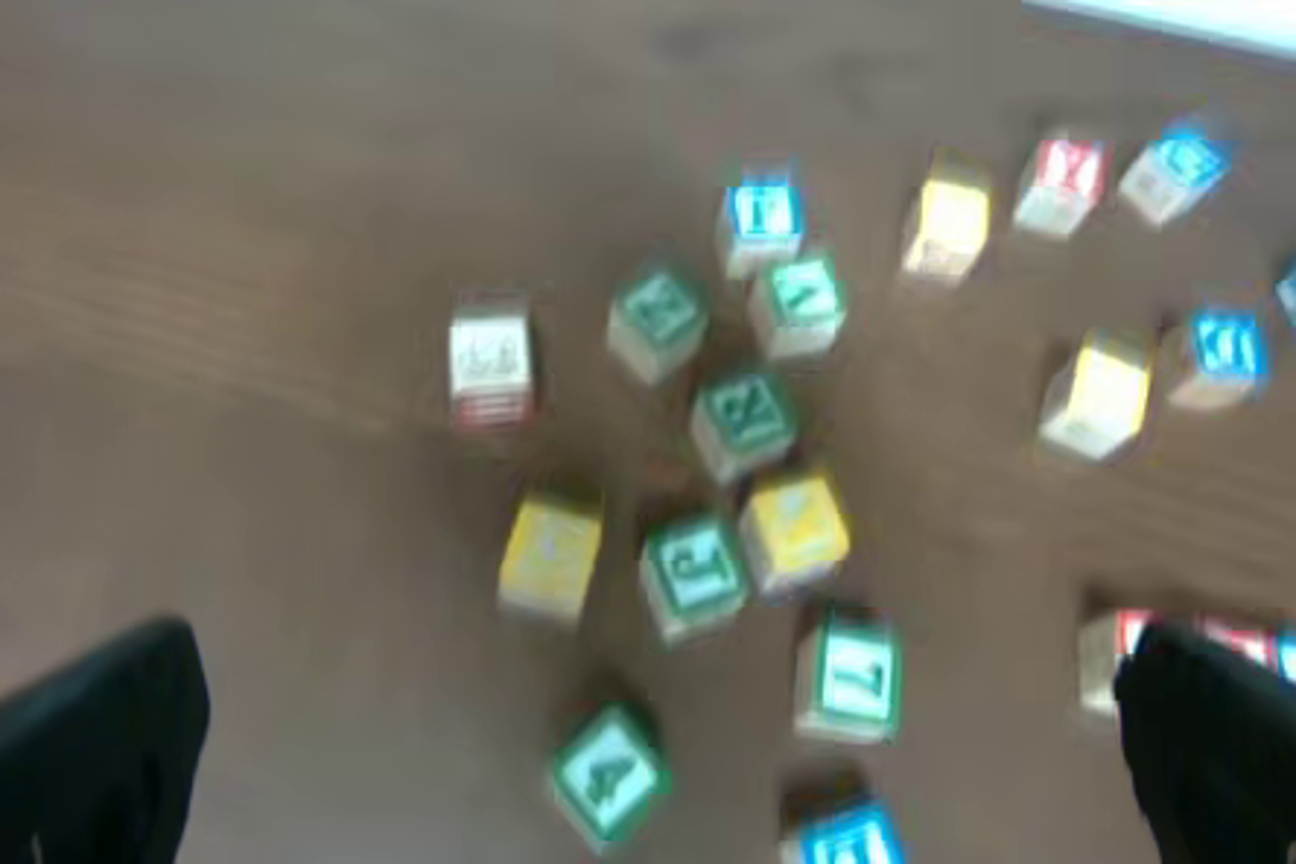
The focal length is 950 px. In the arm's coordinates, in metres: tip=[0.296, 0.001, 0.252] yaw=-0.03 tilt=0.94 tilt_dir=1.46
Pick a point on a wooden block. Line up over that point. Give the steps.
Wooden block: at (547, 570)
Spot straight below the gripper: (562, 783)
Error right in the picture ~ -0.009 m
Error up in the picture ~ 0.069 m
Picture right, in the arm's axes = (cos(yaw), sin(yaw)) = (cos(-0.03), sin(-0.03)) = (1.000, -0.030)
Picture up, in the arm's axes = (-sin(yaw), cos(yaw)) = (0.030, 1.000)
Move = error right * picture right + error up * picture up = -0.009 * (1.000, -0.030) + 0.069 * (0.030, 1.000) = (-0.007, 0.069) m
Target = tip + move = (0.296, 0.001) + (-0.007, 0.069) = (0.289, 0.070) m
Distance to move = sqrt((-0.007)**2 + 0.069**2) = 0.069 m
Lined up before moving (within 0.02 m)? 0.069 >= 0.02, so no
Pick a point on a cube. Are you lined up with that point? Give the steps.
Cube: at (1093, 415)
Spot straight below the gripper: (562, 783)
Error right in the picture ~ 0.208 m
Error up in the picture ~ 0.139 m
Picture right, in the arm's axes = (cos(yaw), sin(yaw)) = (cos(-0.03), sin(-0.03)) = (1.000, -0.030)
Picture up, in the arm's axes = (-sin(yaw), cos(yaw)) = (0.030, 1.000)
Move = error right * picture right + error up * picture up = 0.208 * (1.000, -0.030) + 0.139 * (0.030, 1.000) = (0.212, 0.133) m
Target = tip + move = (0.296, 0.001) + (0.212, 0.133) = (0.508, 0.134) m
Distance to move = sqrt(0.212**2 + 0.133**2) = 0.250 m
Lined up (within 0.02 m)? 0.250 >= 0.02, so no
